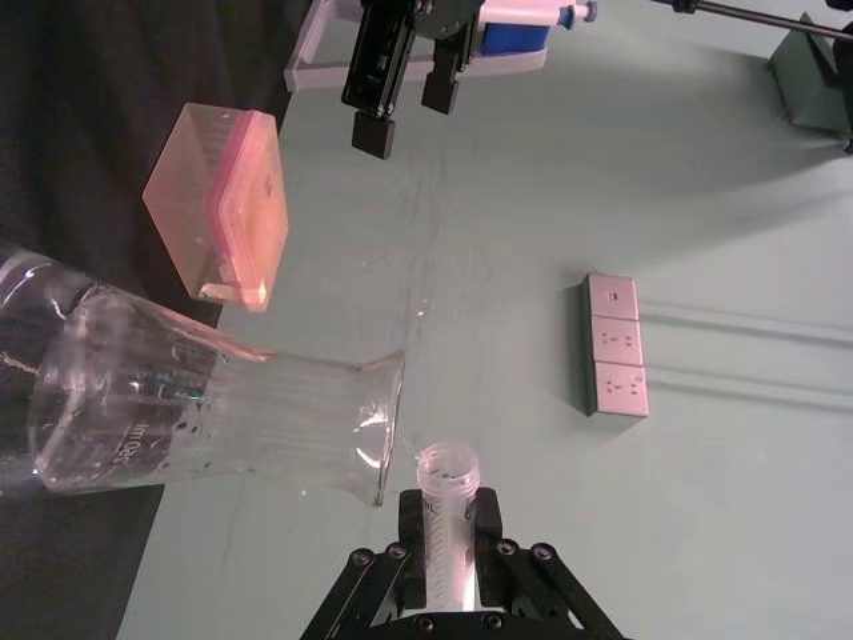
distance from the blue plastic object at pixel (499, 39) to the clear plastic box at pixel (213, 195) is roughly 38.5cm
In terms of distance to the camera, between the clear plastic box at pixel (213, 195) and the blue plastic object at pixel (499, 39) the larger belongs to the blue plastic object.
